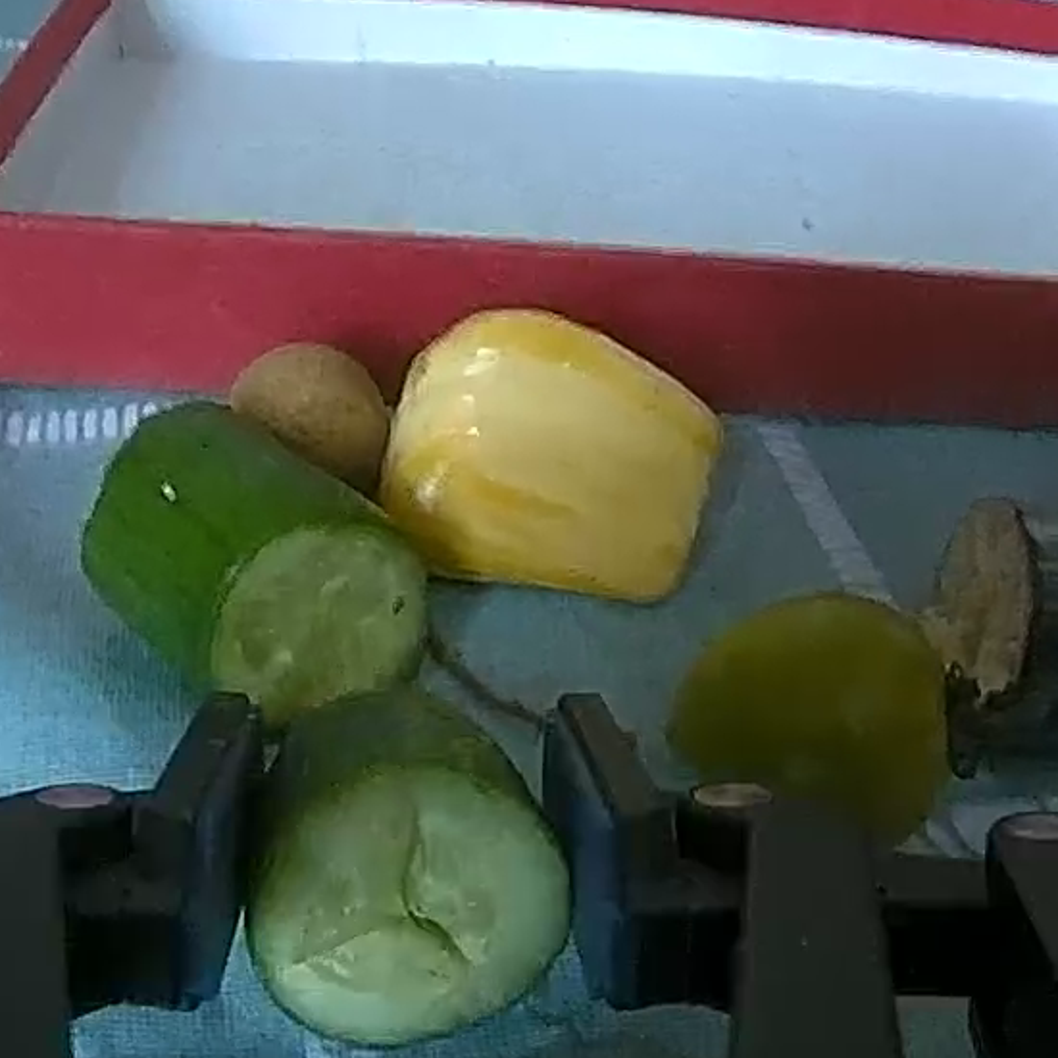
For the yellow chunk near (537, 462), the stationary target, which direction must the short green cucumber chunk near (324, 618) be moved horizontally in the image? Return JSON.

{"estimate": "right"}

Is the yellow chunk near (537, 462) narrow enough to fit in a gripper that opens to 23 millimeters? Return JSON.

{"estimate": false}

